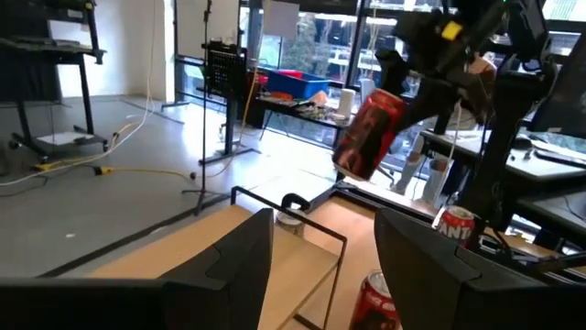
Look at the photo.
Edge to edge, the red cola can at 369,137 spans six centimetres.
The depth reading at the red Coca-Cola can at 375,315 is thirty-nine centimetres.
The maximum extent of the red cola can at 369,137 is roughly twelve centimetres.
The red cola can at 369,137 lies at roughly forty centimetres from the camera.
